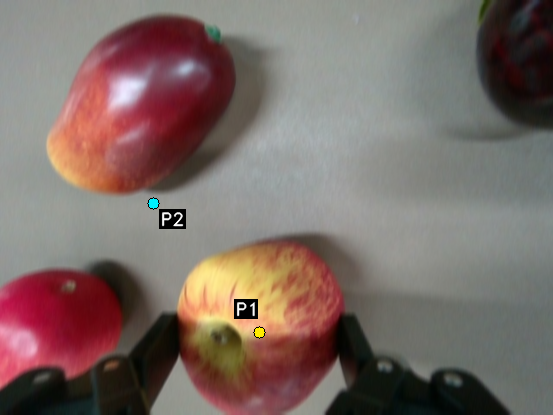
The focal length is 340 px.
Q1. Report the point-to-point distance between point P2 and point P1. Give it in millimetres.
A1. 127

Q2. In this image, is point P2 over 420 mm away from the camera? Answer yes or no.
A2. No

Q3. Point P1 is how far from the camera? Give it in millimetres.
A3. 124

